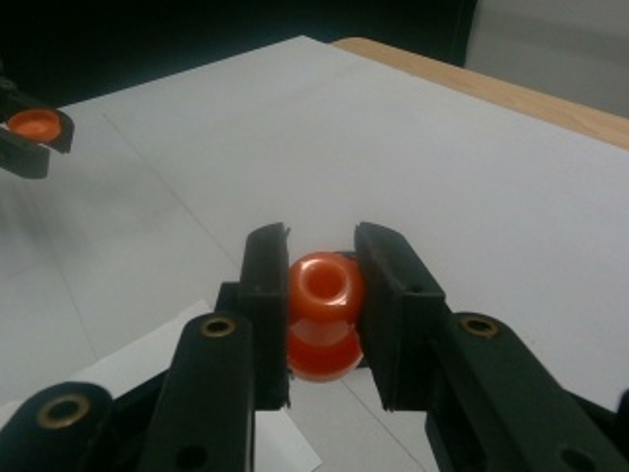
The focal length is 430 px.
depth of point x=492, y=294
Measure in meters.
Maybe 0.239m.
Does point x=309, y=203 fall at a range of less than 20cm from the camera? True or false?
false
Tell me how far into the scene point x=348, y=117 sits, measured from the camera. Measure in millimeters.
Depth: 403mm.
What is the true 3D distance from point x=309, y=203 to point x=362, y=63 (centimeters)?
Roughly 26.7cm in a straight line.
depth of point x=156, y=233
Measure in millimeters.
I'd say 285mm.
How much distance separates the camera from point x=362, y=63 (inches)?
About 19.6in from the camera.
